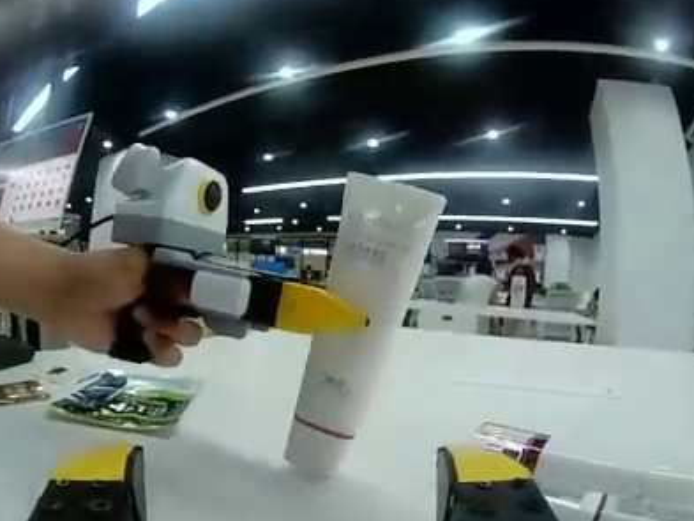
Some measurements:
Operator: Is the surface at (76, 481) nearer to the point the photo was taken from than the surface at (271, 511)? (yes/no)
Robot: Yes.
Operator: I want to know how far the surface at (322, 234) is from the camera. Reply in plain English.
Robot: Close to 5.10 m.
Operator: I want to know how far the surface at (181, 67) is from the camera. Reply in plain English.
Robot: Its depth is about 3.01 m.
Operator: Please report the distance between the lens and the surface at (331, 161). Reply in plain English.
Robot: About 5.18 m from the camera.
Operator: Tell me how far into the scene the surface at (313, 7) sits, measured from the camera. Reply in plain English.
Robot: Looks like 2.34 m.
